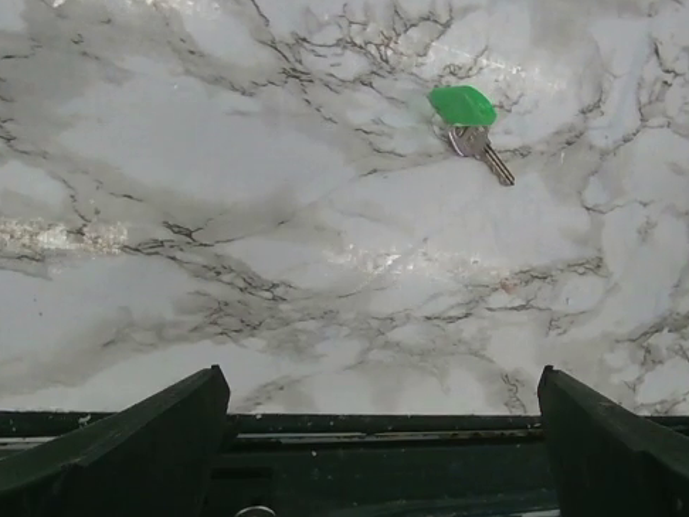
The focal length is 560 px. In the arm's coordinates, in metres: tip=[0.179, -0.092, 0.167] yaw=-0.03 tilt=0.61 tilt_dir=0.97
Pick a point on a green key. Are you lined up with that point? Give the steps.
Green key: at (462, 106)
Spot straight below the gripper: (284, 245)
Offset right in the picture ≈ 0.083 m
Offset up in the picture ≈ 0.067 m
Picture right, in the arm's axes = (cos(yaw), sin(yaw)) = (cos(-0.03), sin(-0.03)) = (1.000, -0.030)
Picture up, in the arm's axes = (-sin(yaw), cos(yaw)) = (0.030, 1.000)
Move = offset right × picture right + offset up × picture up = 0.083 × (1.000, -0.030) + 0.067 × (0.030, 1.000) = (0.085, 0.065) m
Goal = tip + move = (0.179, -0.092) + (0.085, 0.065) = (0.264, -0.027) m
Length of the move = √(0.085² + 0.065²) = 0.107 m
Lined up (within 0.02 m)? 0.107 ≥ 0.02, so no
